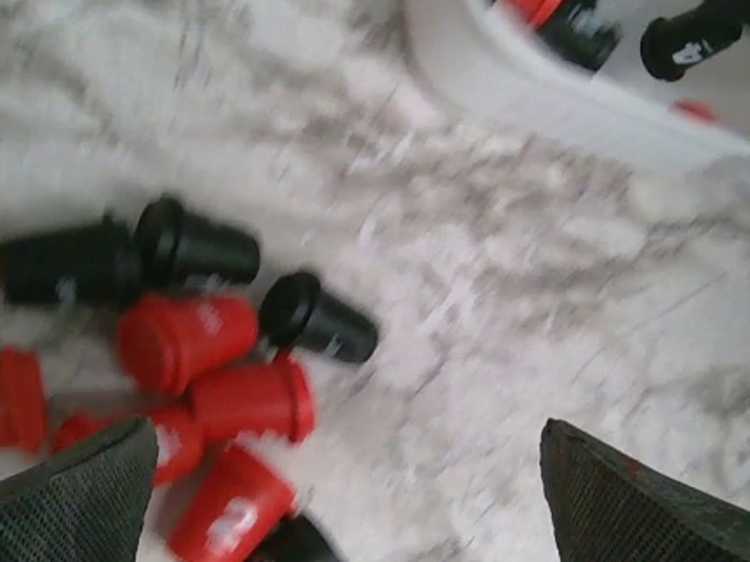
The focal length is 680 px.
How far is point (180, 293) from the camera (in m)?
0.263
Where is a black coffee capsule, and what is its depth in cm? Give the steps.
Position in the image: (305, 317)
Endpoints: (269, 290), (361, 362)
Span in pixels = sqrt((361 - 269)^2 + (362 - 290)^2) = 117 px
Actual span: about 4.7 cm
Distance = focal length * actual span / span in pixels = 680 * 4.7 / 117 = 27.3 cm
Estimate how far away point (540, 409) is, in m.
0.346
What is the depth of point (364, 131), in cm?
33.6
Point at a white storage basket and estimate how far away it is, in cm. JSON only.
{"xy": [475, 51], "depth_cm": 31.7}
